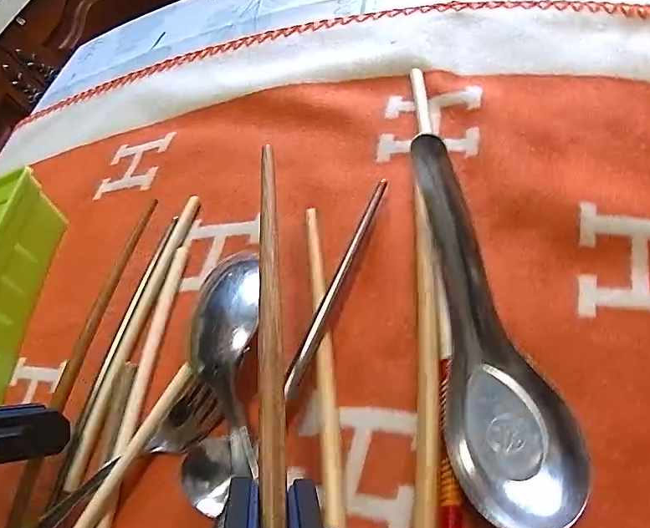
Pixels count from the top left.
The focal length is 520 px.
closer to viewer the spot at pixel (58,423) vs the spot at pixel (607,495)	The spot at pixel (607,495).
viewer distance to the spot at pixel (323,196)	222 mm.
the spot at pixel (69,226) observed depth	291 mm.
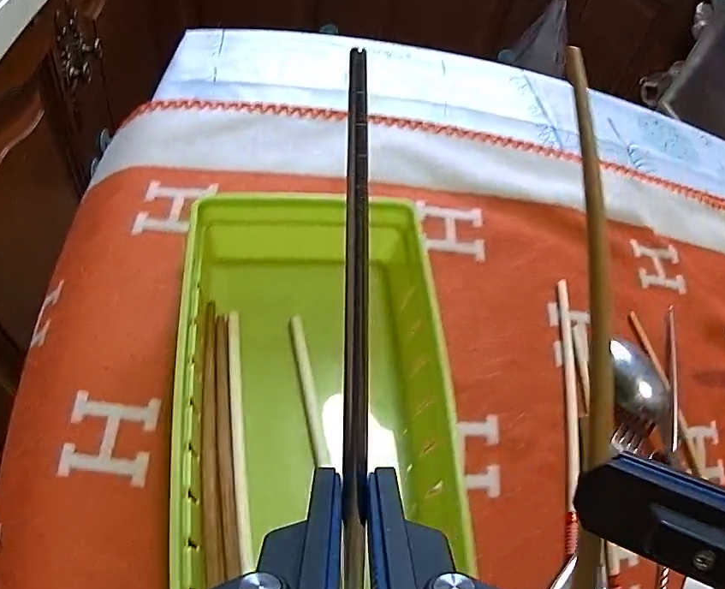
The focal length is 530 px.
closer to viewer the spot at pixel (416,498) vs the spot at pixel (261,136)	The spot at pixel (416,498).
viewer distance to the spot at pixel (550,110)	468 mm.
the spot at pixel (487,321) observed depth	309 mm.
